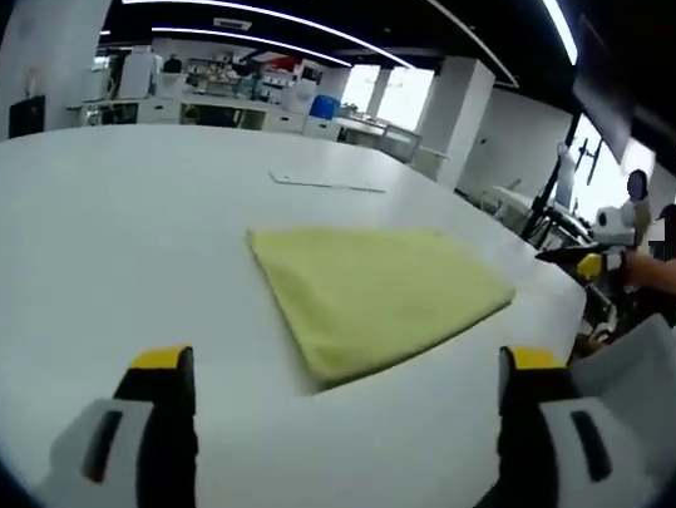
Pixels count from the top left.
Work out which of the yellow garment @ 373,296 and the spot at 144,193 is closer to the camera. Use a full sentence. Of the two, the yellow garment @ 373,296 and the spot at 144,193, the one nearest the camera is the yellow garment @ 373,296.
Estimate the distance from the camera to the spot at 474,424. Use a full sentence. The estimated depth of the spot at 474,424 from the camera is 172mm.
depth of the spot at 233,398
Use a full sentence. The camera is separated from the spot at 233,398 by 154mm.
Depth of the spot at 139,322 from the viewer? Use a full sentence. The estimated depth of the spot at 139,322 from the camera is 171mm.
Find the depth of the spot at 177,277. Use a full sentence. The camera depth at the spot at 177,277 is 230mm.
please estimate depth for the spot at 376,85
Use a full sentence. Looking through the camera, the spot at 376,85 is about 5966mm away.
